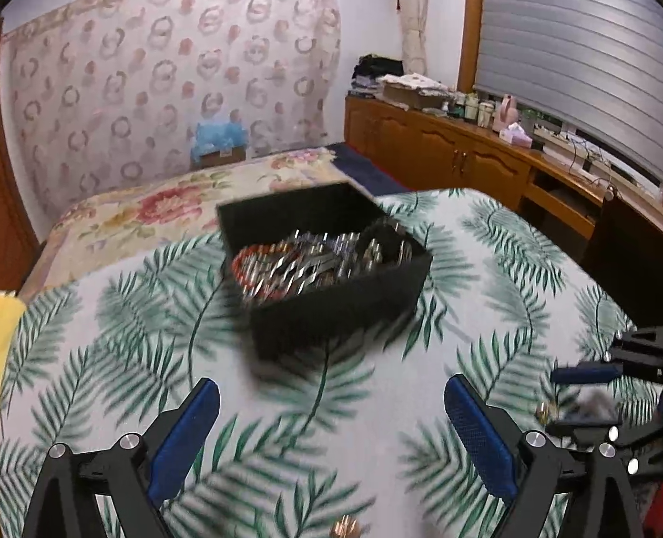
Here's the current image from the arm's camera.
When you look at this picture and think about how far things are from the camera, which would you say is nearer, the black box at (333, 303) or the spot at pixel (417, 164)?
the black box at (333, 303)
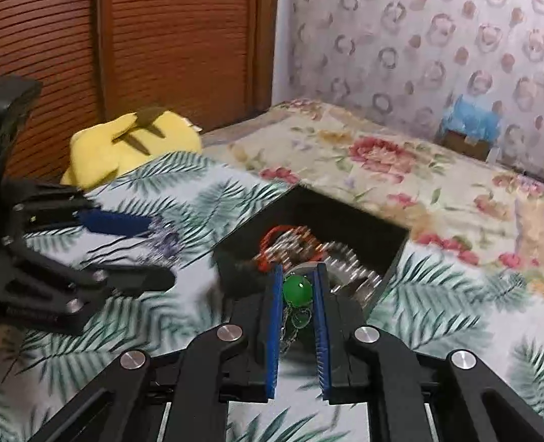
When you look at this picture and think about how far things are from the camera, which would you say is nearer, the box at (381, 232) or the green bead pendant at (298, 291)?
the green bead pendant
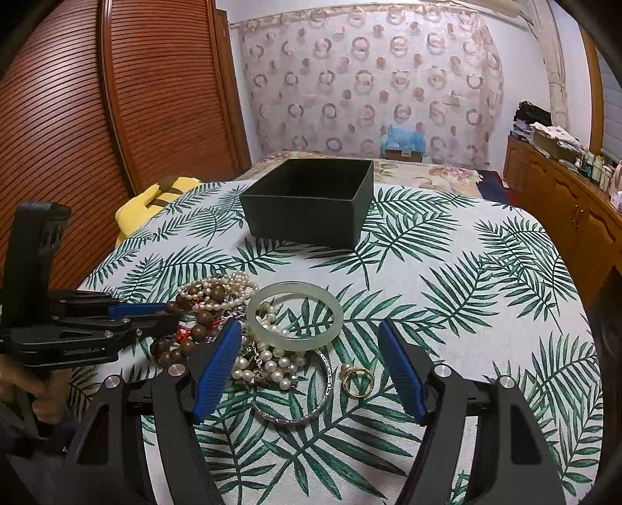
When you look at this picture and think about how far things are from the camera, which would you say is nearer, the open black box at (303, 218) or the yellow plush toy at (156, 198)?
the open black box
